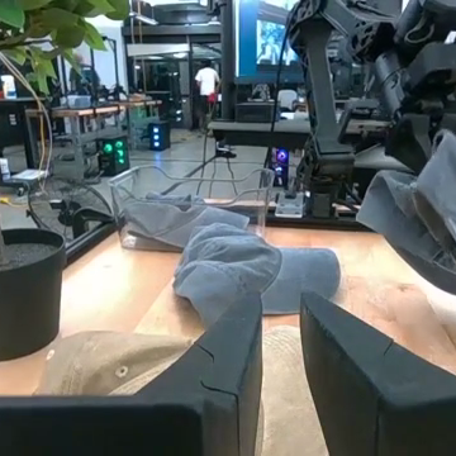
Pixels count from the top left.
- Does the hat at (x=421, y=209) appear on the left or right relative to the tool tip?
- Right.
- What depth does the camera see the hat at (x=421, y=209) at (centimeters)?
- Around 38.1 centimeters.
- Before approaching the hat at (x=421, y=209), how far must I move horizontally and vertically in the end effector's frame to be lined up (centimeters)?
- Right: 16.0 centimeters; down: 5.5 centimeters.
